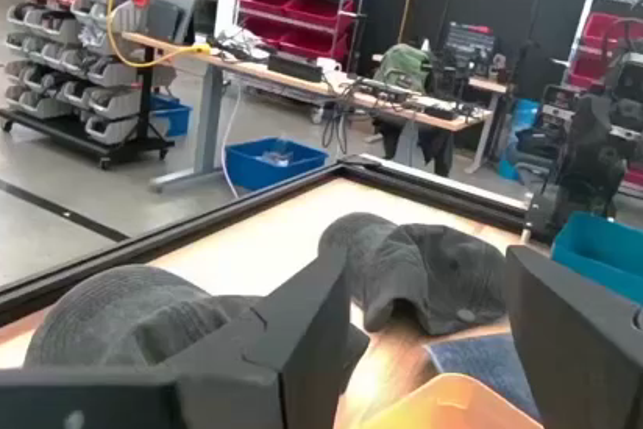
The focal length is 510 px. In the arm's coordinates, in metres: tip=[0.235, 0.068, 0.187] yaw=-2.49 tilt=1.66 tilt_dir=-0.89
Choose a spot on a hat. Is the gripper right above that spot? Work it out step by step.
Hat: pixel (423, 265)
Spot straight below the gripper: below the image
Error right in the image ~ 0.058 m
Error up in the image ~ 0.347 m
Image right, in the arm's axes = (cos(yaw), sin(yaw)) = (cos(-2.49), sin(-2.49)) = (-0.795, -0.606)
Image up, in the arm's axes = (-sin(yaw), cos(yaw)) = (0.606, -0.795)
Move = error right * image right + error up * image up = 0.058 * (-0.795, -0.606) + 0.347 * (0.606, -0.795) = (0.164, -0.311) m
Target = tip + move = (0.235, 0.068) + (0.164, -0.311) = (0.399, -0.243) m
Length of the move = sqrt(0.164**2 + (-0.311)**2) = 0.352 m
Lined up (within 0.02 m)? 0.352 >= 0.02, so no
